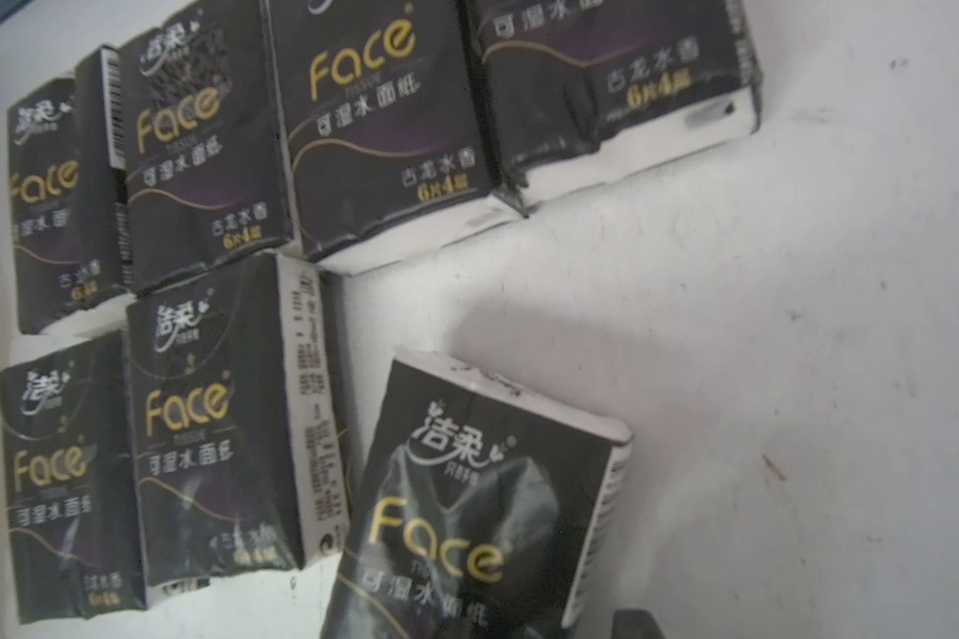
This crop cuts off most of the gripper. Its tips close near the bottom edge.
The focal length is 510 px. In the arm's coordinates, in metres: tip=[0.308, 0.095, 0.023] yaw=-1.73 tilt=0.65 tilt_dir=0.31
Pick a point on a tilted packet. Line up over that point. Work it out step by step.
Tilted packet: pixel (479, 495)
Where the gripper would land: (509, 630)
Error right in the image: about -0.001 m
Error up in the image: about 0.025 m
Image right, in the arm's axes = (cos(yaw), sin(yaw)) = (cos(-1.73), sin(-1.73)) = (-0.159, -0.987)
Image up, in the arm's axes = (-sin(yaw), cos(yaw)) = (0.987, -0.159)
Move = error right * image right + error up * image up = -0.001 * (-0.159, -0.987) + 0.025 * (0.987, -0.159) = (0.025, -0.003) m
Target = tip + move = (0.308, 0.095) + (0.025, -0.003) = (0.333, 0.092) m
Distance to move = sqrt(0.025^2 + (-0.003)^2) = 0.025 m
Lined up before moving (within 0.02 m)? 0.025 >= 0.02, so no
